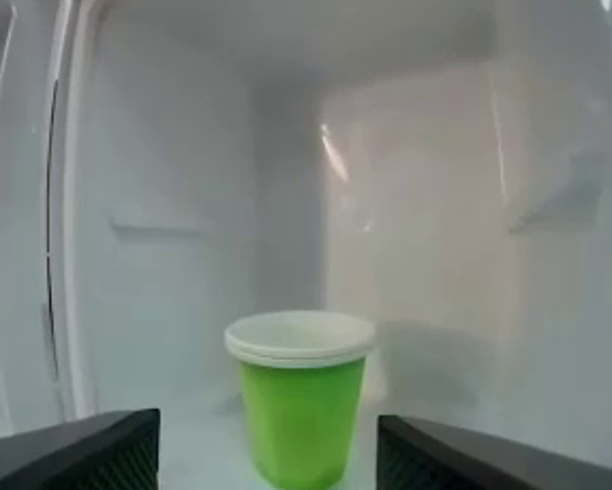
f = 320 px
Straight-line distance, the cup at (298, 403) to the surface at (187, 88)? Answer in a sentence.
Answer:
Going straight from the cup at (298, 403) to the surface at (187, 88) covers 228 mm.
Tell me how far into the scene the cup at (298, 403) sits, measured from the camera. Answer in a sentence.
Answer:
The depth of the cup at (298, 403) is 128 mm.
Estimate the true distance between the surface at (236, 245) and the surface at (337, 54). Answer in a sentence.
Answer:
The direct distance between the surface at (236, 245) and the surface at (337, 54) works out to 174 mm.
